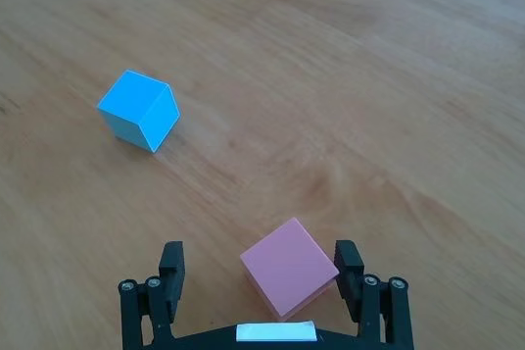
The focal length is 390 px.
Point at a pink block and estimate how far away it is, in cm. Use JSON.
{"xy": [291, 271], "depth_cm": 15.9}
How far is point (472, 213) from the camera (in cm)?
19.5
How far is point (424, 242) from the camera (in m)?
0.19
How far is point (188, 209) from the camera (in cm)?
21.0
